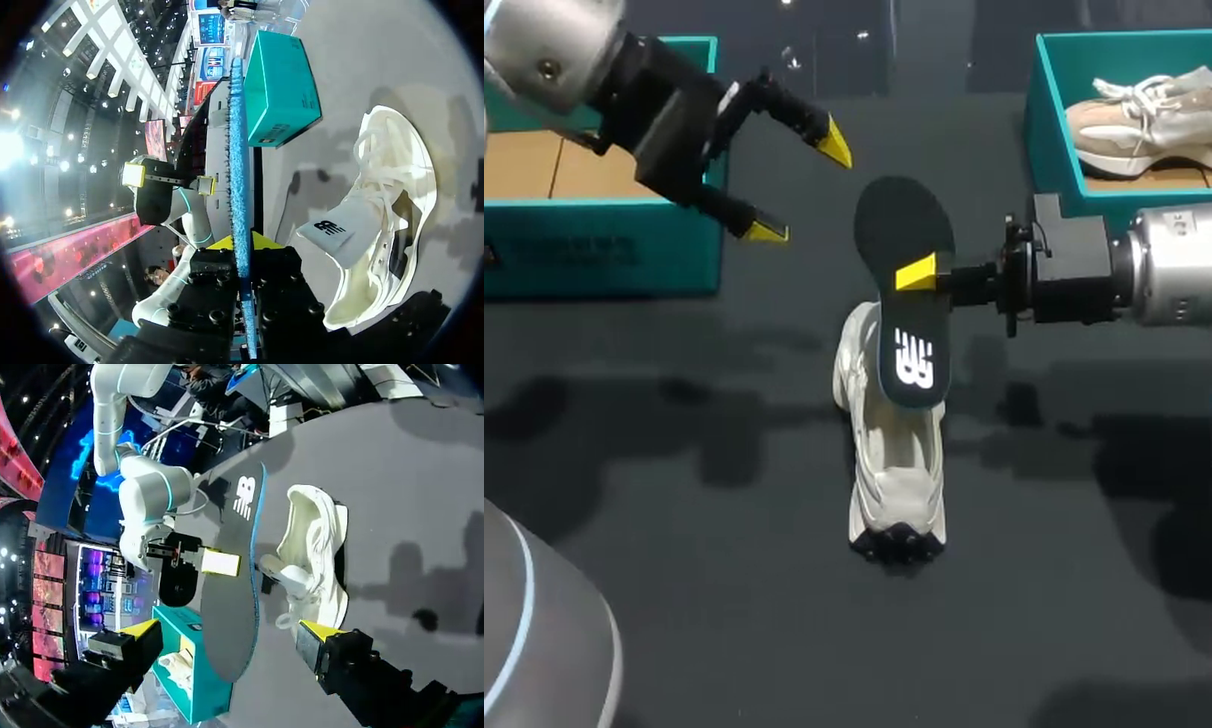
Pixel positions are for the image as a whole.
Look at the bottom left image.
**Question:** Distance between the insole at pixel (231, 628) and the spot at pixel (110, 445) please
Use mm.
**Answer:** 640

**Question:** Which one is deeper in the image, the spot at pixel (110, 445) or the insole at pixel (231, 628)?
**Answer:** spot at pixel (110, 445)

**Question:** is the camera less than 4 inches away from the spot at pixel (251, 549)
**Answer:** no

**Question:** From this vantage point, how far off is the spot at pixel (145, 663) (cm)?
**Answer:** 7.4

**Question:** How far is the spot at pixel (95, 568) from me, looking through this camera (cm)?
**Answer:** 441.4

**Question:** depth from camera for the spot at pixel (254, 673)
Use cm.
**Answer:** 40.8

